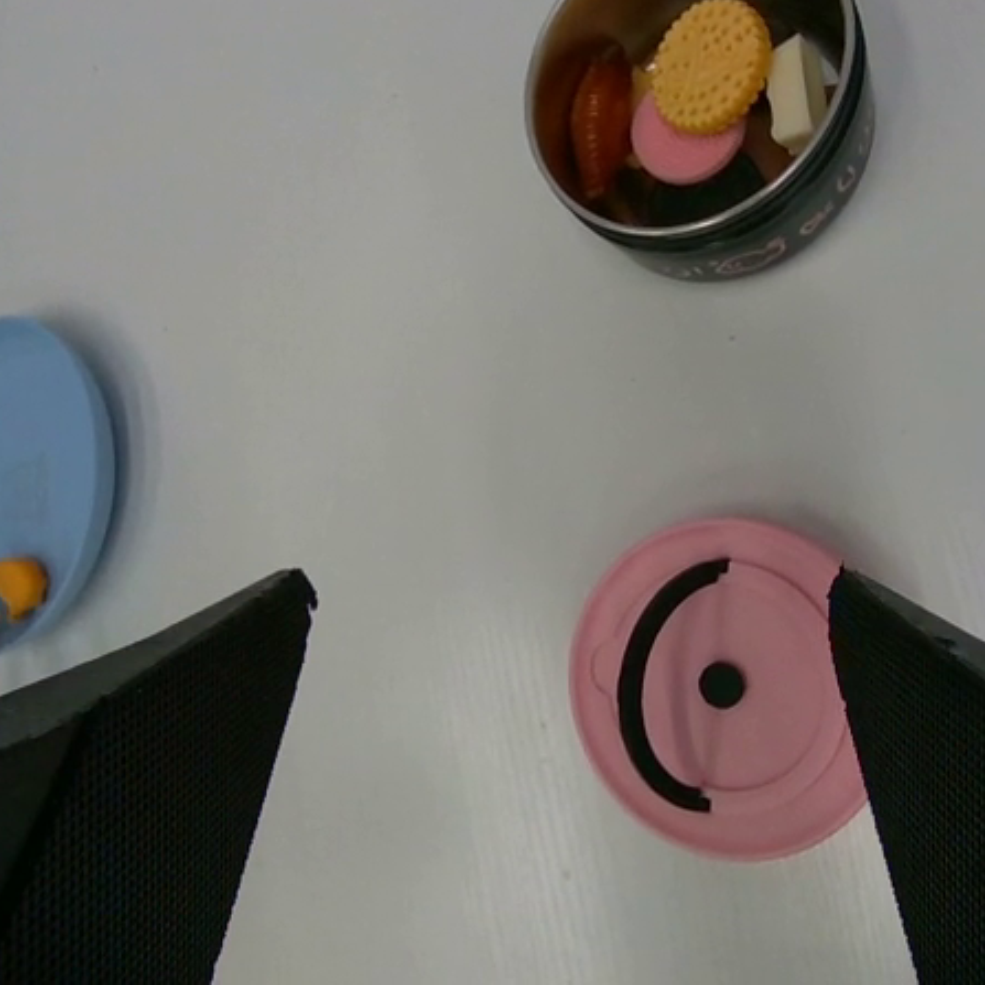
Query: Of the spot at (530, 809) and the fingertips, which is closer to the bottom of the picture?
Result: The spot at (530, 809) is nearer the bottom of the picture than the fingertips.
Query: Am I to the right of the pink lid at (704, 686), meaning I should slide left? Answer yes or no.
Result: No
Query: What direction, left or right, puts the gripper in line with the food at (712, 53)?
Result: Right, judging by the image.
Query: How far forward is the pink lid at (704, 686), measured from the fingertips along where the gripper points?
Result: 2.3 inches more.
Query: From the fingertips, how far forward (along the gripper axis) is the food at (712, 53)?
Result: Around 9.2 inches forward.
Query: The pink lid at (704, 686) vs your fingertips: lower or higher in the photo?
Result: The pink lid at (704, 686) is lower in the photo.
